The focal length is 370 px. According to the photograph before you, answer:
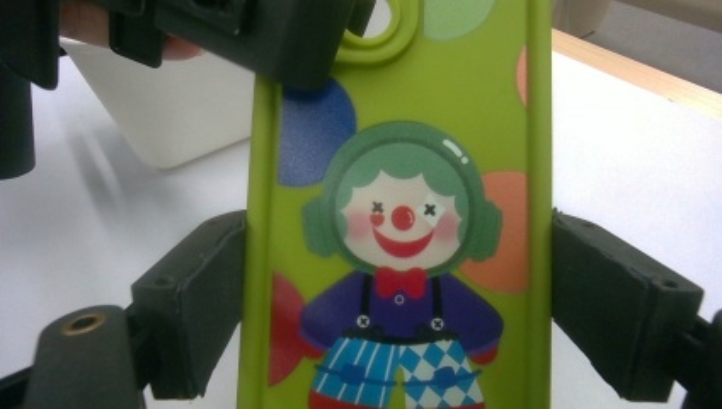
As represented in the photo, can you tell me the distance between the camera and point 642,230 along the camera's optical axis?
22.3 centimetres

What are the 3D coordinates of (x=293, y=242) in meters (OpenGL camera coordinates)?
(-0.015, -0.008, -0.081)

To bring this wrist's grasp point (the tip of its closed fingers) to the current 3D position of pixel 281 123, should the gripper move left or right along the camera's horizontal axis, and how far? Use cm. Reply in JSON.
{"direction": "left", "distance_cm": 2.7}

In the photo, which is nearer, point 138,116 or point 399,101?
point 399,101

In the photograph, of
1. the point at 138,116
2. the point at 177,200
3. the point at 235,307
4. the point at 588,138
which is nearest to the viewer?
the point at 235,307

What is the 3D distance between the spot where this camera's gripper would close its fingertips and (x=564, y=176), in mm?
195

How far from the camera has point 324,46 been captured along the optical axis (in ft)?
0.277

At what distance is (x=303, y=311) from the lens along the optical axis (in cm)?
8.2

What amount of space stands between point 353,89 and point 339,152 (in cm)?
1.5

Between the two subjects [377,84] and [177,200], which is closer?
[377,84]

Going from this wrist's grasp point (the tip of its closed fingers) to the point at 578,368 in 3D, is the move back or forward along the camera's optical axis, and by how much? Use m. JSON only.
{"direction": "forward", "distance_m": 0.057}

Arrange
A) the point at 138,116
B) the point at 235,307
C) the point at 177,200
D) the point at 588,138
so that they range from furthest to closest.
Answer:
the point at 588,138
the point at 177,200
the point at 138,116
the point at 235,307

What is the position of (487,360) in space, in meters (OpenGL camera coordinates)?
(0.028, -0.034, -0.080)

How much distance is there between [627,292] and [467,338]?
3.2cm

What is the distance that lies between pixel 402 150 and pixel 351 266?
0.028 metres

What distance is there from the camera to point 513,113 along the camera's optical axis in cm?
8.2

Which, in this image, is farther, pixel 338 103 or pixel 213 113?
pixel 213 113

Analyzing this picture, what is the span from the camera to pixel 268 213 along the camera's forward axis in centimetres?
8.1

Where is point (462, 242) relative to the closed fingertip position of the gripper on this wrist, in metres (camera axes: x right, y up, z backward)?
(0.013, -0.002, 0.031)

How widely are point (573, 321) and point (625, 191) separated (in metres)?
0.215

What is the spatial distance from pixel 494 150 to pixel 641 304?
0.039 meters

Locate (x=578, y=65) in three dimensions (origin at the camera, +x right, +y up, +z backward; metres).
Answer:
(0.210, 0.134, -0.354)

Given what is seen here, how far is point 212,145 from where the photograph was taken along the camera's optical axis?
25.8 cm

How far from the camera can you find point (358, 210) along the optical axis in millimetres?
81

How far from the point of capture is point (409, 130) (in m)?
0.082

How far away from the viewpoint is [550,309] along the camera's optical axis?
0.265 ft
